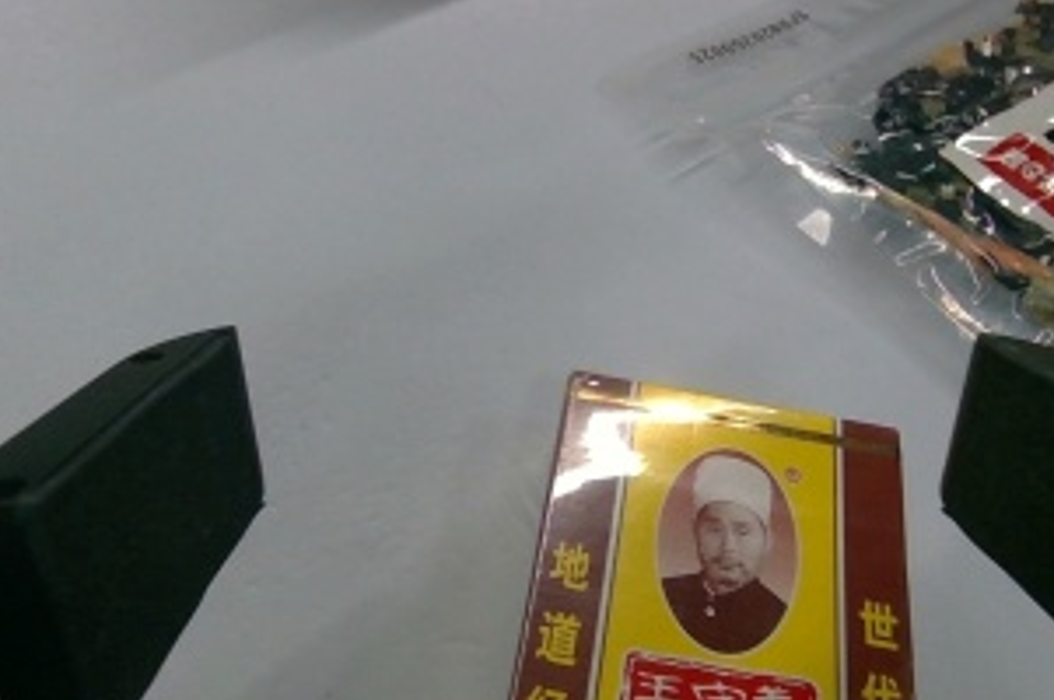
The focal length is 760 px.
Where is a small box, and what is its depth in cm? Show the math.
Position in the image: (716, 680)
Edge pixels: (534, 588), (905, 588)
Apparent size = 905 − 534 = 371 px
Real size ≈ 5.8 cm
Depth = focal length × real size ÷ apparent size = 760 × 5.8 ÷ 371 = 11.9 cm
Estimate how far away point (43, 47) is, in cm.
20.6
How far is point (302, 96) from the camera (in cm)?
20.1
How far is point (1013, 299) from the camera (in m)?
0.17
